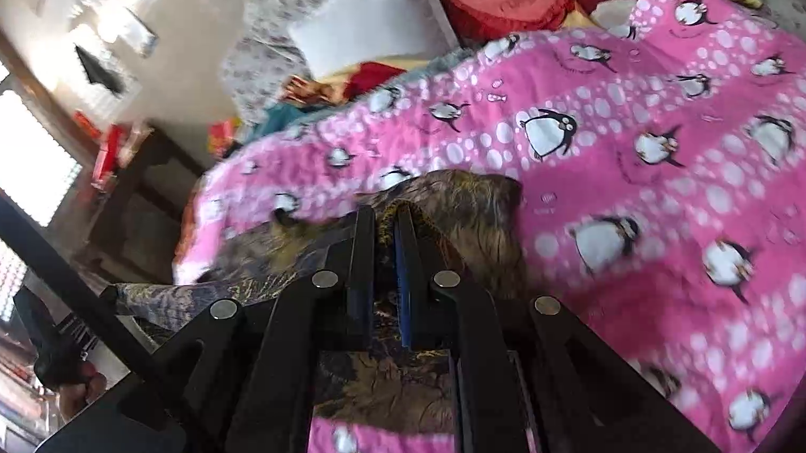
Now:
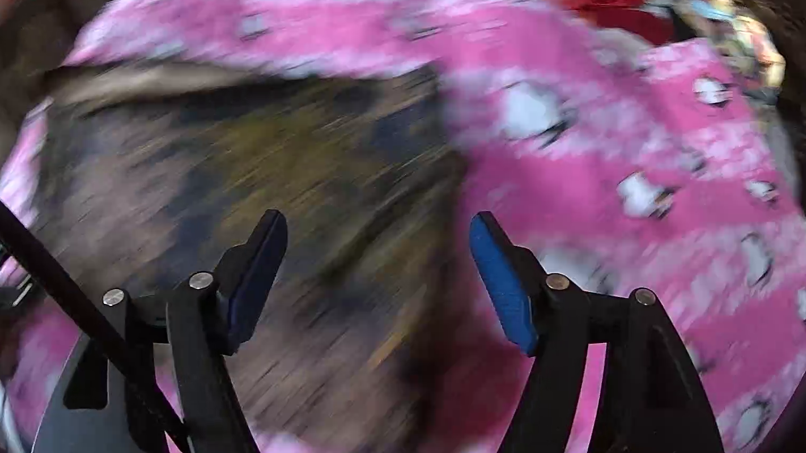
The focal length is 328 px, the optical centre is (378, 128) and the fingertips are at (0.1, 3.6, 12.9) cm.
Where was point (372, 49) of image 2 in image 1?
[430, 141]
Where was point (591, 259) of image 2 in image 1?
[617, 216]
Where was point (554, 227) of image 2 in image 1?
[589, 206]
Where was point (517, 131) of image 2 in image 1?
[542, 152]
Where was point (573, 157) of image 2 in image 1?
[588, 149]
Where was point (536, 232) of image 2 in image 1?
[577, 217]
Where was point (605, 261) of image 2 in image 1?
[633, 213]
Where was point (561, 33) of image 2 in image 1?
[548, 54]
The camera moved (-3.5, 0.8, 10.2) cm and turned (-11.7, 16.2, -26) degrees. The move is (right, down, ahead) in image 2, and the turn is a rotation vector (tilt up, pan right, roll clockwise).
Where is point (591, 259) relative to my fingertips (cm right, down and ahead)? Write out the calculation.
In image 1: (617, 216)
Lens distortion: noticeable, but triangulation still works here
Corrected for the turn = (617, 216) rotated by (11.7, -16.2, 26) degrees = (455, 202)
Disparity in x = 455 − 591 = -136 px
Pixels from centre = 455 − 378 = 77 px
Depth = (focal length × move right − pixels from centre × move ahead) ÷ disparity = (328 × (-3.5) − 77 × 10.2) ÷ (-136) = (-1148 − 785.4) ÷ (-136) = -1933.4 ÷ (-136) = 14.2 cm
Right of the camera ≈ 11.7 cm
Down from the camera ≈ 7.2 cm
From the fingertips = (right, down, depth) − fingertips = (11.7, 7.2, 14.2) − (0.1, 3.6, 12.9) = (11.6, 3.6, 1.3) cm
If I closed now, would that point be between the fingertips? no
